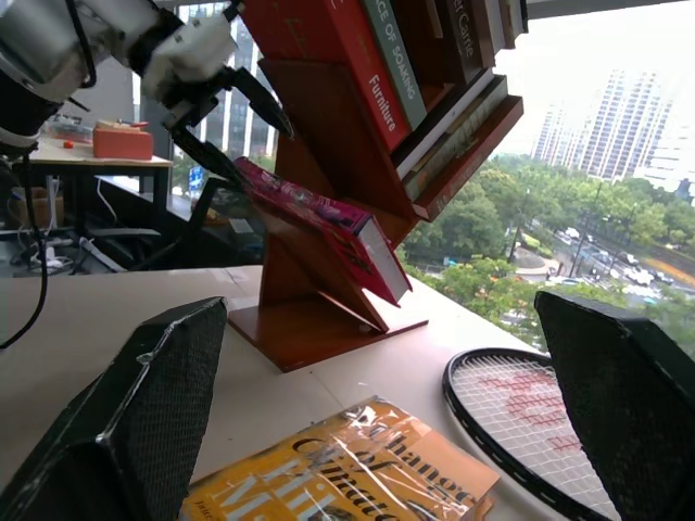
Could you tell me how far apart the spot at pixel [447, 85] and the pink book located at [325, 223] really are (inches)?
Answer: Roughly 9.9 inches
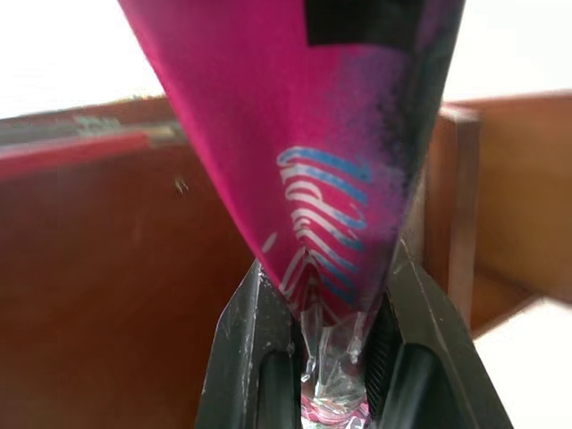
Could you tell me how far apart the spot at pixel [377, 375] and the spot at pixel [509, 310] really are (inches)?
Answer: Roughly 10.7 inches
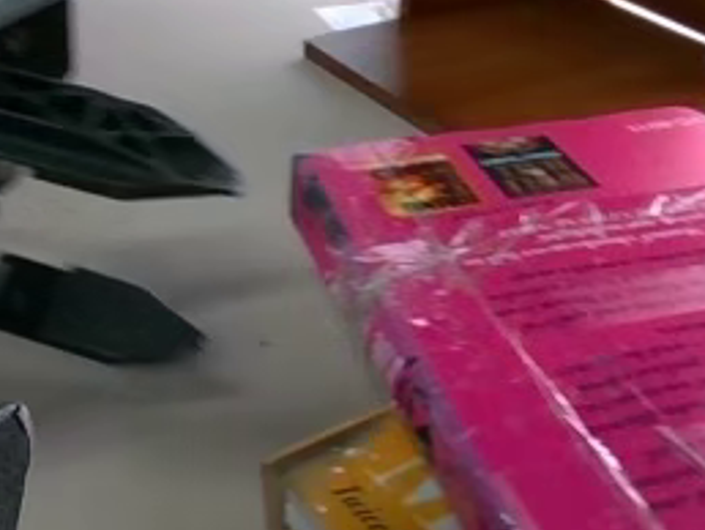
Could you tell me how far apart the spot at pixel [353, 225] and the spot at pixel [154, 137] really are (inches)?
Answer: Roughly 2.5 inches
